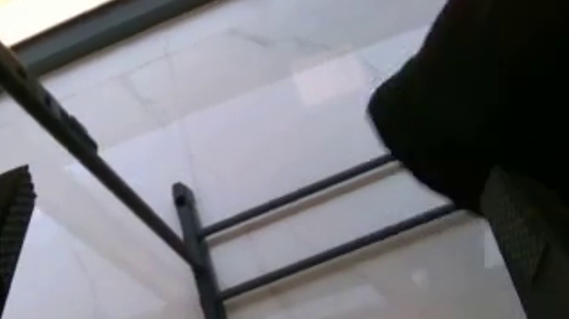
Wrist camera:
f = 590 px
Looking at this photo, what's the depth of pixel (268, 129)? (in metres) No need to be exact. About 1.30 metres.
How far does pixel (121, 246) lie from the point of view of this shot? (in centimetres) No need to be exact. About 121 centimetres.
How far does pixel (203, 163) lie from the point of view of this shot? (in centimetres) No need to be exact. About 129 centimetres.
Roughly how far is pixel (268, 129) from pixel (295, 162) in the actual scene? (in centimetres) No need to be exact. About 11 centimetres.
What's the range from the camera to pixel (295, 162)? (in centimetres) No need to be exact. About 125 centimetres.
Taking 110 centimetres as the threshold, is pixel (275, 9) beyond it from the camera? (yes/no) Yes.
